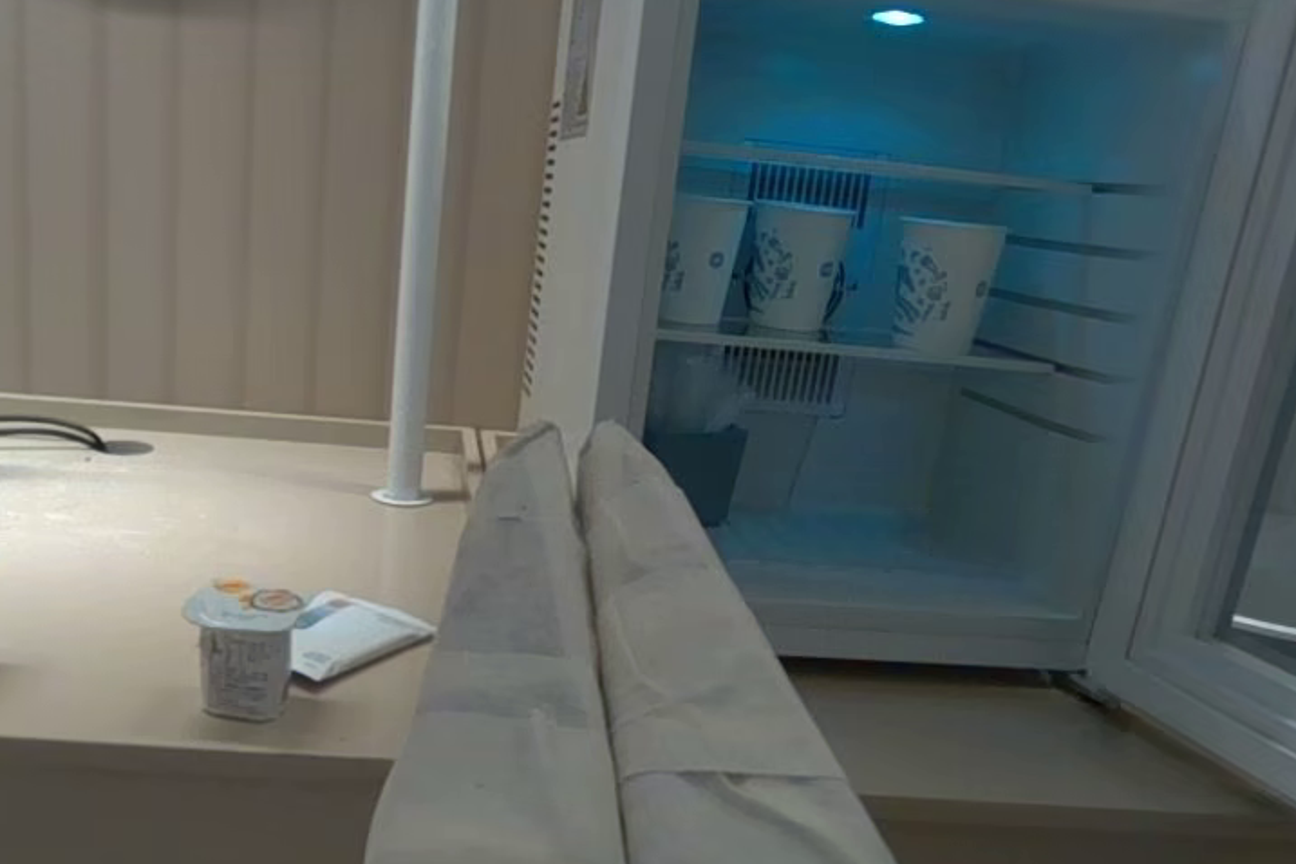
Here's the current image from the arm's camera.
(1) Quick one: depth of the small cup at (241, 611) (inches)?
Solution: The depth is 25 in.
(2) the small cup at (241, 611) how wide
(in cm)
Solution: It measures about 5 cm.
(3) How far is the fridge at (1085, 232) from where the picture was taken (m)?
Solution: Its depth is about 0.79 m.
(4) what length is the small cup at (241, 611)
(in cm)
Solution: 7 cm.
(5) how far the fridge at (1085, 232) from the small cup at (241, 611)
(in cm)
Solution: Straight line: 60 cm.
